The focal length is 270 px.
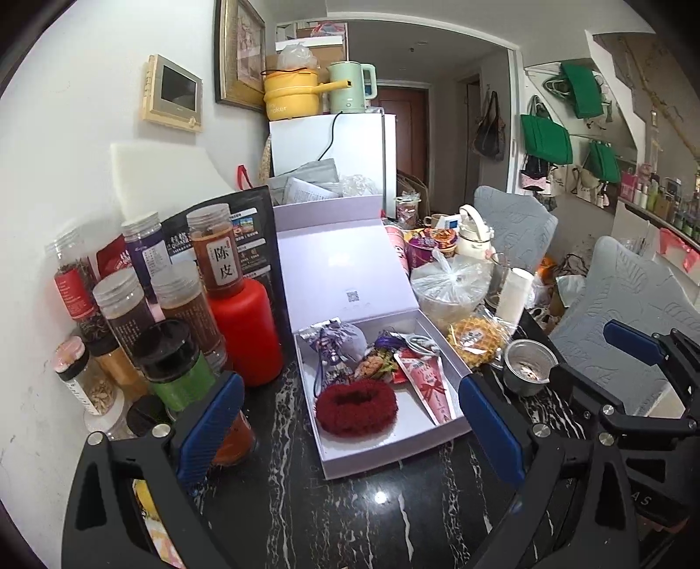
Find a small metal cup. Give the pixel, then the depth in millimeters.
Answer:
[527,366], 376 millimeters

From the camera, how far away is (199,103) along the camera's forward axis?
0.45 meters

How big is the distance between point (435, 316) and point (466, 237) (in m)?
0.25

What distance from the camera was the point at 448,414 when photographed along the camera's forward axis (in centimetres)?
32.6

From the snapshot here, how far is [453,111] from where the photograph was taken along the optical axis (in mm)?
2539

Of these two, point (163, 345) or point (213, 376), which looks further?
point (213, 376)

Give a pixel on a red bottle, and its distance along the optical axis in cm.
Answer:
(245, 328), 33.6 cm

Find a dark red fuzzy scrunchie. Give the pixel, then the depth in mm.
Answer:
(357, 407), 306 mm

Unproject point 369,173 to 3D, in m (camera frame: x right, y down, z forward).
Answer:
(0.085, -0.499, 1.010)

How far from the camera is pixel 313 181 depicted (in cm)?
62.6

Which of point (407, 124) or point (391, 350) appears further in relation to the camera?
point (407, 124)

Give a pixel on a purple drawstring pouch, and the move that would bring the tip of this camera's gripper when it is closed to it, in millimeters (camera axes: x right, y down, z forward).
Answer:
(341, 344), offset (-9, 32, 239)

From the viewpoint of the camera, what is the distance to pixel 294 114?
0.85 meters

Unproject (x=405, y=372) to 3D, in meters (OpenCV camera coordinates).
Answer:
(0.082, 0.111, 0.373)

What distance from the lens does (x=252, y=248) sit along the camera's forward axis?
1.382ft

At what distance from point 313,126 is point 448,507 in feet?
3.78

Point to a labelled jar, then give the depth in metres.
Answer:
(218, 254), 0.302 metres

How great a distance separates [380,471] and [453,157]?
3.46 metres

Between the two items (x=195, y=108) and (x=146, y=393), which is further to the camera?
(x=195, y=108)

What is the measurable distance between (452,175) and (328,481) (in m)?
3.52

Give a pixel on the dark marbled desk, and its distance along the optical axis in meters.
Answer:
(333, 517), 0.226 meters

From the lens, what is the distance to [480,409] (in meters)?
0.09

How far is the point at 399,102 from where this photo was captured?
3.02 metres
